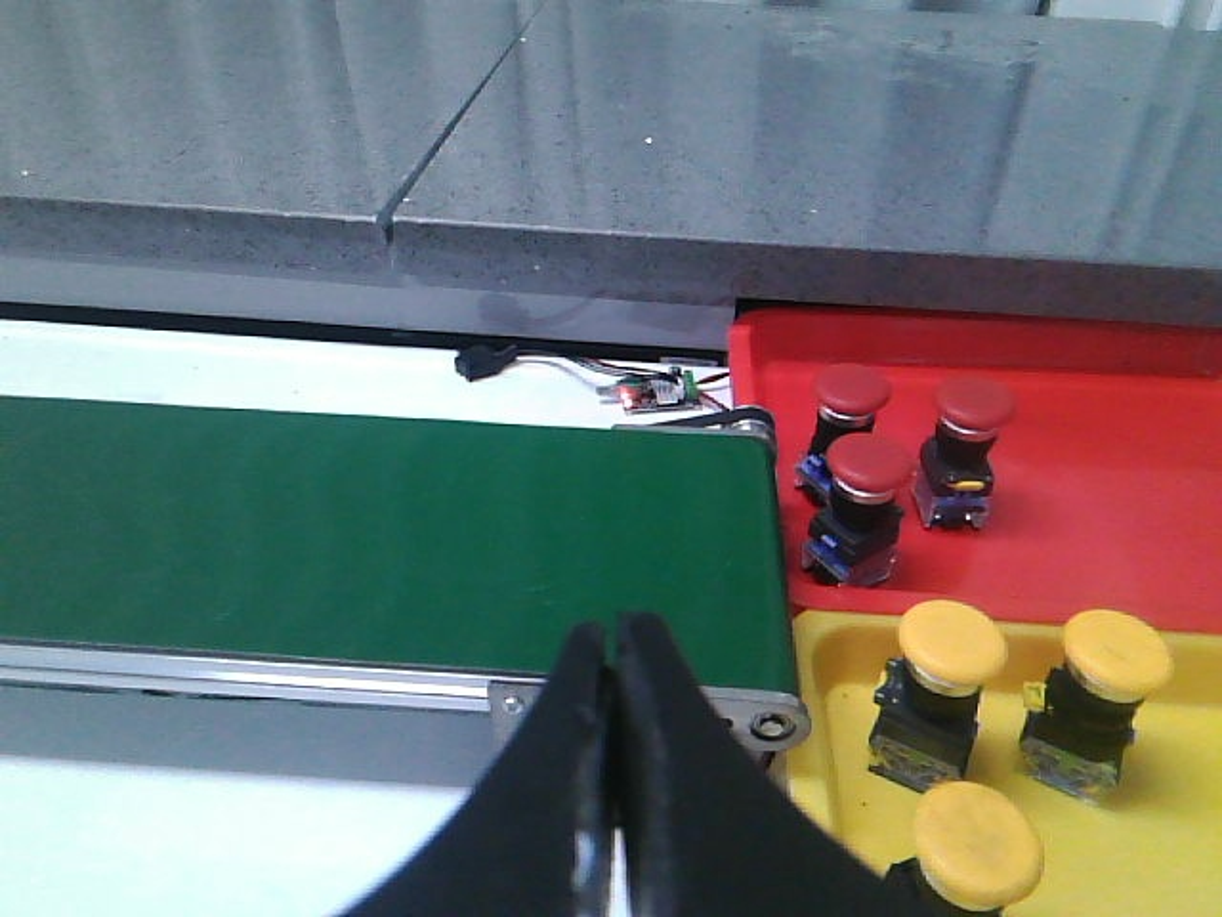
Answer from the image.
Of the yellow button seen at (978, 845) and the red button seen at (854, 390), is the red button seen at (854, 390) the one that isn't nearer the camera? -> Yes.
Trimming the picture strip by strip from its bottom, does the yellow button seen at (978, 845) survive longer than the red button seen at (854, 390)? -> No.
